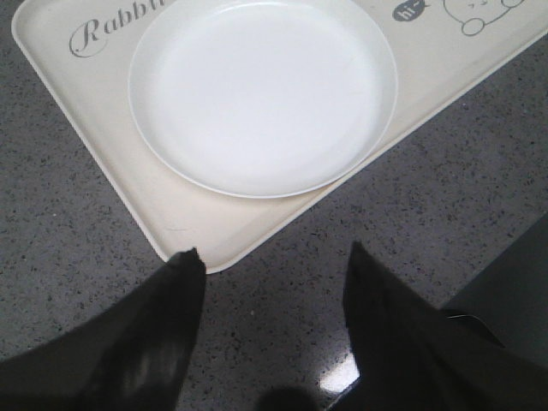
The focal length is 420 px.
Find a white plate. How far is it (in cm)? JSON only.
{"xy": [261, 98], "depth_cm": 30.9}
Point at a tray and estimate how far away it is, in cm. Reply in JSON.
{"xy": [79, 43], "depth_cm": 33.2}
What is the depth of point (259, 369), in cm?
24.1
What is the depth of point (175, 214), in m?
0.277
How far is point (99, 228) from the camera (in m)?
0.275
